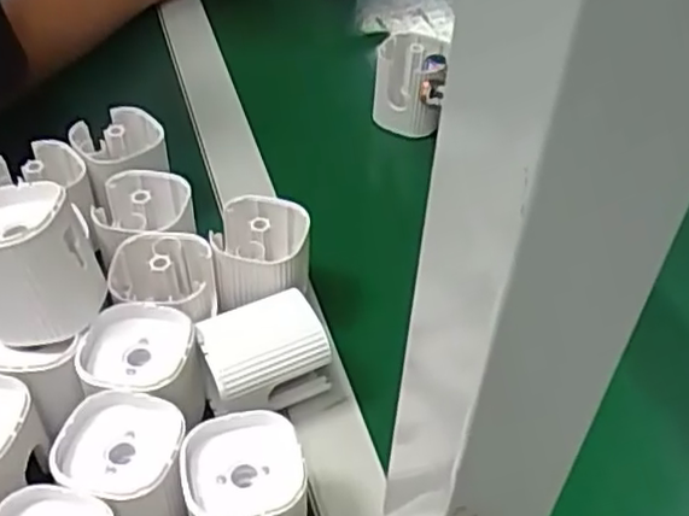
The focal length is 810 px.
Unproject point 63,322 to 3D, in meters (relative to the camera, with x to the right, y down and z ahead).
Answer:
(-0.142, 0.033, 0.413)

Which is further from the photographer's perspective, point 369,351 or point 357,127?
point 357,127

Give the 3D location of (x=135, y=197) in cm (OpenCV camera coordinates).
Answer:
(-12.6, -3.7, 49.4)

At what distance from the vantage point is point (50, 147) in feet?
1.744

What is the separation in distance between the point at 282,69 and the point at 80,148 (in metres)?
0.419

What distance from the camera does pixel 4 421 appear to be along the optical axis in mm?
390

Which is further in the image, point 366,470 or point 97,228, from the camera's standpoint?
point 97,228

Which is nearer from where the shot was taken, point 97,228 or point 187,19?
point 97,228

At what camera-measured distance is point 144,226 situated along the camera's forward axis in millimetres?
481

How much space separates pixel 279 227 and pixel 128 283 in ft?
0.312

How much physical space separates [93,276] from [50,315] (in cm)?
2.9

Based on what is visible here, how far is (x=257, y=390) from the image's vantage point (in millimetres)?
433

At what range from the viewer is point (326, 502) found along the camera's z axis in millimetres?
423

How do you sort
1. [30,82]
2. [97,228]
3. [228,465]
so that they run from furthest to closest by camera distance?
[30,82], [97,228], [228,465]

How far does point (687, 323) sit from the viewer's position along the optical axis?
0.500 m

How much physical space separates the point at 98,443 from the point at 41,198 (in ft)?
0.426

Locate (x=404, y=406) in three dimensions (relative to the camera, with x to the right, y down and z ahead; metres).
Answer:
(0.029, 0.072, 0.395)

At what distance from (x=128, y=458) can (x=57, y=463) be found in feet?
0.106

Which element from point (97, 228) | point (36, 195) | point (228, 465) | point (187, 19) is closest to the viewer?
point (228, 465)

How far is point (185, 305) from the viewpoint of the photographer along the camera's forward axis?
17.20 inches

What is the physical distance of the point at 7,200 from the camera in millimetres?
421

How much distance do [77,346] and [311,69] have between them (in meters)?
0.553

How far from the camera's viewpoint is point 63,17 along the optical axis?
741 millimetres
